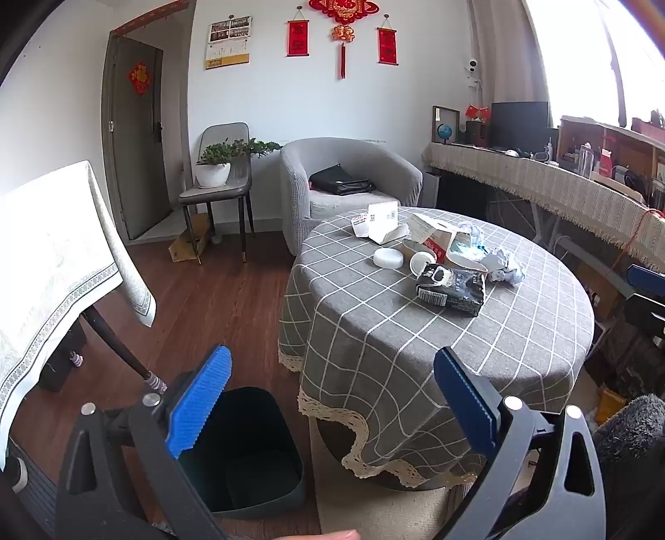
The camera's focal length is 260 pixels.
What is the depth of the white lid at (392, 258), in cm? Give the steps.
Actual size ≈ 3.9 cm
Endpoints: (372, 257), (403, 259)
Size in the image = sqrt((403 - 372)^2 + (259 - 257)^2) = 31 px
Depth = focal length * actual size / size in the image = 260 * 3.9 / 31 = 32.7 cm
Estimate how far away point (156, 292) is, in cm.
115.0
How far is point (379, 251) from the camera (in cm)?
33.1
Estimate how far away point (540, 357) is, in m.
0.17
